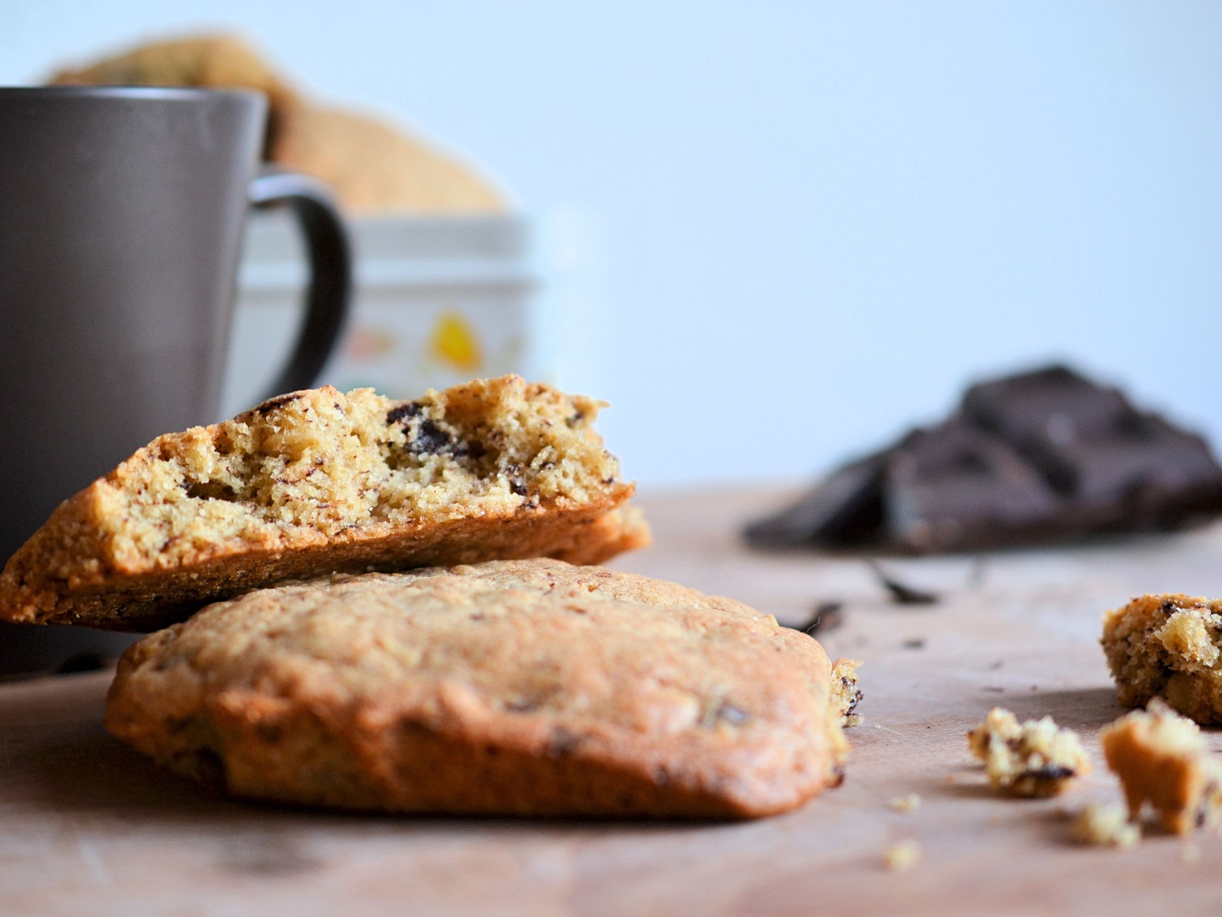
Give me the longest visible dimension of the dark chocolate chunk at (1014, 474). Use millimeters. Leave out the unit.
91
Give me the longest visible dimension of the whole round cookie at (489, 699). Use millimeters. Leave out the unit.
76
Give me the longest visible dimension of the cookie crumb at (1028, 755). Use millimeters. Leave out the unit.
14
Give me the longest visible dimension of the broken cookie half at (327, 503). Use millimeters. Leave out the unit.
73
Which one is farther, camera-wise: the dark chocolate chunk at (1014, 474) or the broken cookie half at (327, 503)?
dark chocolate chunk
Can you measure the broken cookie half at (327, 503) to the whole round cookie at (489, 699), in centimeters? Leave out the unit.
4.2
